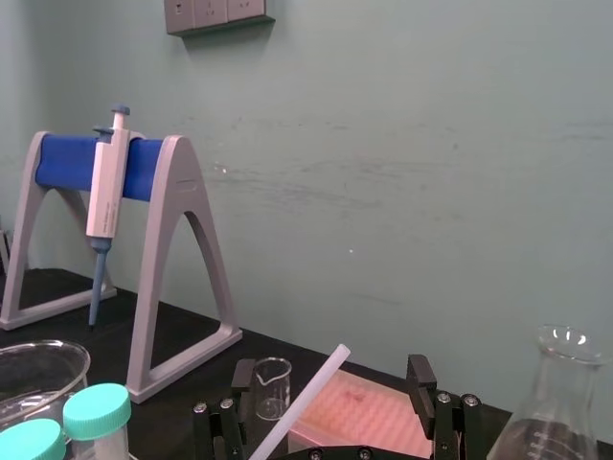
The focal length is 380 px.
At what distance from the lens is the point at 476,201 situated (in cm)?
60.1

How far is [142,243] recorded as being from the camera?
1033mm

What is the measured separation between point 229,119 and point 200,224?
0.447m

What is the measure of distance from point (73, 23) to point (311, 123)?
78.1 centimetres

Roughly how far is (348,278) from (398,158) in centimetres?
25.1

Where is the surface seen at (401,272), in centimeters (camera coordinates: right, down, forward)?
(16.7, 6.7, 69.0)

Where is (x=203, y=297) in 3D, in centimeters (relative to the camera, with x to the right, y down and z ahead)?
(-27.3, 15.8, 96.5)

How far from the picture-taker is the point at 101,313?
582mm

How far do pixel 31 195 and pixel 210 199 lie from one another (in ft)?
1.304

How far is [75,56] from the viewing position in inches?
40.25

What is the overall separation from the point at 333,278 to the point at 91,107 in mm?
831

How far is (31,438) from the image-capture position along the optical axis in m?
0.190

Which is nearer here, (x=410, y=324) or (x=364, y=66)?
(x=364, y=66)

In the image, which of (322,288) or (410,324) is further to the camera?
(322,288)

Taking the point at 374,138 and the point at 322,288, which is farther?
the point at 322,288

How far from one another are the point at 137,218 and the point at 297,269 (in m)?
0.508

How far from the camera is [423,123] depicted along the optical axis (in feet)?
2.021

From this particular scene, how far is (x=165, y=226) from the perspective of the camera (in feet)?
1.278

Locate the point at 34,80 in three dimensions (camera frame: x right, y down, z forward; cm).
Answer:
(-84.2, -47.7, 114.3)

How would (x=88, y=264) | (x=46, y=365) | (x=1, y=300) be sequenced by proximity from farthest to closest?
(x=88, y=264) > (x=1, y=300) > (x=46, y=365)

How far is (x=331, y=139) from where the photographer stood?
70.1cm

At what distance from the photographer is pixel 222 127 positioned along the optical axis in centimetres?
82.1

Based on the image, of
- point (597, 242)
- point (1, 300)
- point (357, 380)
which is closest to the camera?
point (357, 380)
